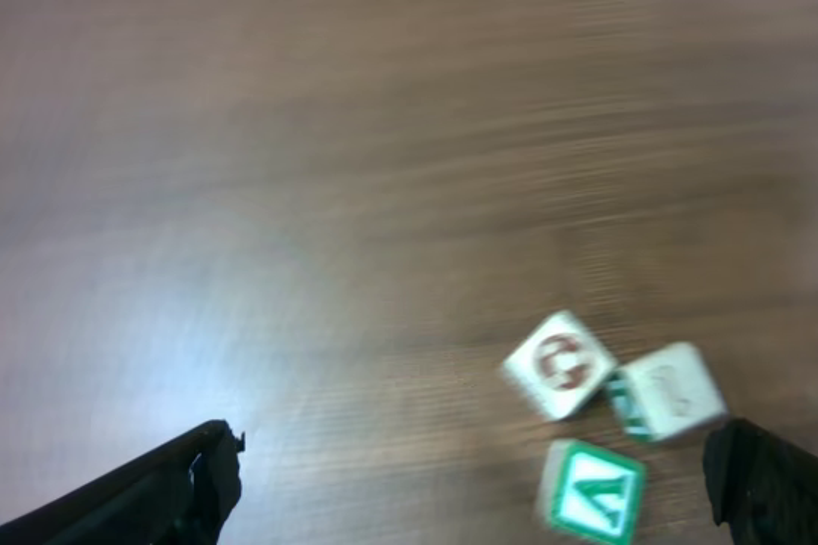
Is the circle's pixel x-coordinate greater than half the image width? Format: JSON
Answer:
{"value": "yes"}
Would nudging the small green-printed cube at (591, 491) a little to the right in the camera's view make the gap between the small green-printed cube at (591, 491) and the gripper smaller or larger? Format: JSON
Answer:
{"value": "larger"}
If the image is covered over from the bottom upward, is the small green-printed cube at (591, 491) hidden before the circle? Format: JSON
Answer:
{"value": "yes"}
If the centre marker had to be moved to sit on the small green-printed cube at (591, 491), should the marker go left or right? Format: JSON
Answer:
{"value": "right"}
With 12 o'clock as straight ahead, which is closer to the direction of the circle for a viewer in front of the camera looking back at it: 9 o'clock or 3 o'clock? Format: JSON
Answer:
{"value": "9 o'clock"}
